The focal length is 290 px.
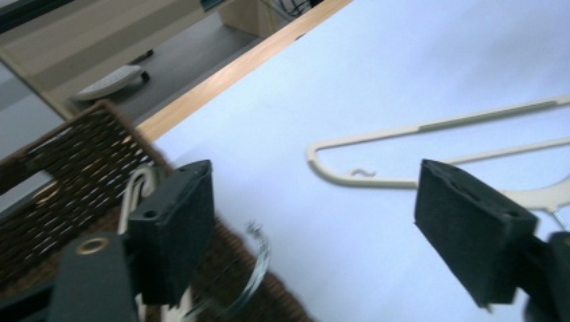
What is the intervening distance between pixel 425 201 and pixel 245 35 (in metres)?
2.007

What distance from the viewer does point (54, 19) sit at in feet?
3.506

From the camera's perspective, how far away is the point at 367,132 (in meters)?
0.356

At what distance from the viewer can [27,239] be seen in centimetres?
31.3

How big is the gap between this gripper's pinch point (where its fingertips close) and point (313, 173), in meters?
0.223

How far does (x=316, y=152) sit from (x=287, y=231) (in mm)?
108

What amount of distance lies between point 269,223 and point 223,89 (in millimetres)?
302

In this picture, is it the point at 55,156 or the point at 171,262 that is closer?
the point at 171,262

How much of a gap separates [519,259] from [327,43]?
498mm

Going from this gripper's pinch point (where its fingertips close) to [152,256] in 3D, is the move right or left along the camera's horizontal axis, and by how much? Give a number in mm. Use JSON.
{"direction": "left", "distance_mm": 40}

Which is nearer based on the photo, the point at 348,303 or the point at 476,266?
the point at 476,266

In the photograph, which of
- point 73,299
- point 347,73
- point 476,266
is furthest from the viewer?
point 347,73

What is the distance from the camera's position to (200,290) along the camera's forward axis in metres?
0.264

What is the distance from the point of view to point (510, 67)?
1.235ft

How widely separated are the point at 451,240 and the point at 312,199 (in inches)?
9.20

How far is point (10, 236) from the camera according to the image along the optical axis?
11.87 inches

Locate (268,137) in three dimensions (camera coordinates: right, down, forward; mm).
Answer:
(-23, -31, 389)

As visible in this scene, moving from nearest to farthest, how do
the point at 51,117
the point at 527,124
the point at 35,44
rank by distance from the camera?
1. the point at 527,124
2. the point at 35,44
3. the point at 51,117

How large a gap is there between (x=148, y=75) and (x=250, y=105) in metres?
1.617

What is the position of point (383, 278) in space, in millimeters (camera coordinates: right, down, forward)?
(84, 101, 249)

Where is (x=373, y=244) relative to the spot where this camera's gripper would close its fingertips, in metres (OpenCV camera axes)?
(0.071, 0.071, 0.156)

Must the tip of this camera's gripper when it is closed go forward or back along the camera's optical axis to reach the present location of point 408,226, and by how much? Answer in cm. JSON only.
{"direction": "forward", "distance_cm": 16.0}

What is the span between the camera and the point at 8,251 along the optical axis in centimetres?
30.6

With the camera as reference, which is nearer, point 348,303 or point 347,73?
point 348,303

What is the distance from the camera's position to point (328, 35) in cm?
52.5

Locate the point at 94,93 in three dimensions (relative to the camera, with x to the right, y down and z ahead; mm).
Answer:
(-1064, -377, 1616)

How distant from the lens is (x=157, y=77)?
1.785m
